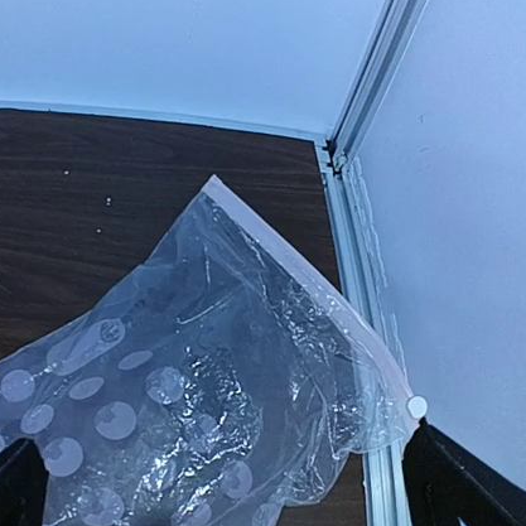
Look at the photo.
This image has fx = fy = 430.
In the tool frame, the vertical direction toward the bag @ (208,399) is down.
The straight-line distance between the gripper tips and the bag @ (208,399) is 19.2 cm.
